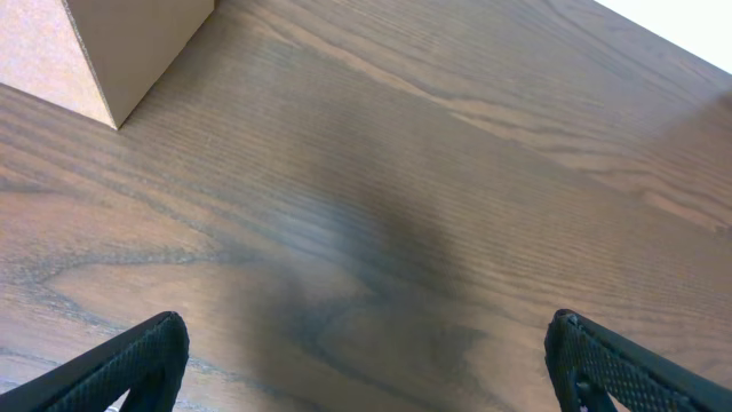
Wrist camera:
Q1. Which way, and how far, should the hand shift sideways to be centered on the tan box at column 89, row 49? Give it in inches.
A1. left by 5.3

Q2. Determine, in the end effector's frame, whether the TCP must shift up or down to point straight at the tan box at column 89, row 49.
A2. up

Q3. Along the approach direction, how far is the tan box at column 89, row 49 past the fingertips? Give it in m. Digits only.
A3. 0.121

